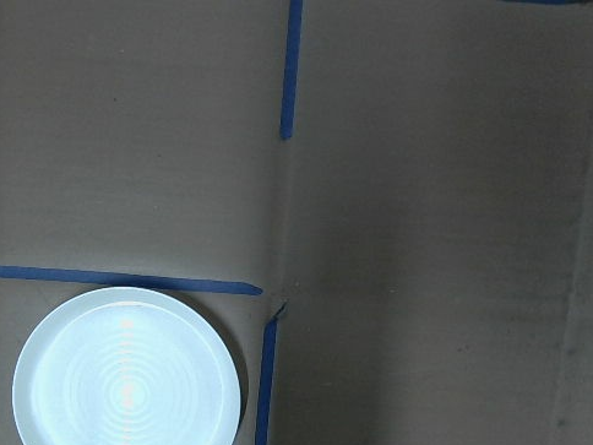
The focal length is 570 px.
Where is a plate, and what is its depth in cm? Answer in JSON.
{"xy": [126, 380], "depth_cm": 45.8}
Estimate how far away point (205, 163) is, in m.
0.442
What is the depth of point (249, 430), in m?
0.463
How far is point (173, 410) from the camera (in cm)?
45.8
